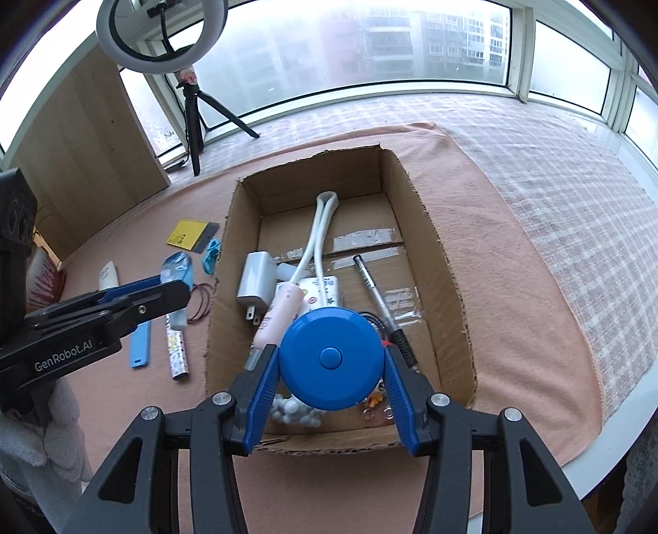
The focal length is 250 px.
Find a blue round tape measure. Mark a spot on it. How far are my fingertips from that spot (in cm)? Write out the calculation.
Where the fingertips would meet: pixel (332, 354), depth ≈ 12.9 cm
Blue round tape measure: pixel (330, 353), depth ≈ 10.6 cm
Forward = object depth − fingertip depth = 10.6 − 12.9 = -2.3 cm
Right of the fingertips ≈ -0.1 cm
Down from the fingertips ≈ -0.7 cm
Straight-line distance = √(forward² + right² + down²) = √((-2.3)² + (-0.1)² + (-0.7)²) = 2.4 cm
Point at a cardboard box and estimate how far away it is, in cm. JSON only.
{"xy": [380, 221], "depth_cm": 25.3}
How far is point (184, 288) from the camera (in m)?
0.131
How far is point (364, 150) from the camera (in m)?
0.234
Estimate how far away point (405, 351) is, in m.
0.177
